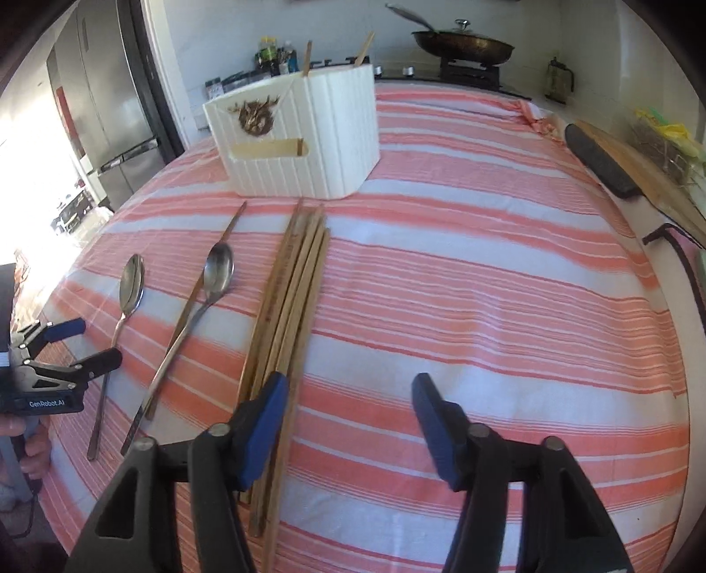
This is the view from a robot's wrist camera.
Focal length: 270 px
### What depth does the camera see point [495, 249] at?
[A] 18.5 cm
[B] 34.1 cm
[A]

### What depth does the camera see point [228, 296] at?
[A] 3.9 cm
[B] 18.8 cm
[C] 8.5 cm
[B]

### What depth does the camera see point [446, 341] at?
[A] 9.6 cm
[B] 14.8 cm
[B]

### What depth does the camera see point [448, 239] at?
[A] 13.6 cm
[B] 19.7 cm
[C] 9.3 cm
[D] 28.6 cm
[B]

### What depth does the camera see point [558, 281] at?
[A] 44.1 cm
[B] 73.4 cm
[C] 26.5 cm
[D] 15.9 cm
[D]

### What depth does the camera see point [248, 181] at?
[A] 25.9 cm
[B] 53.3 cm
[A]

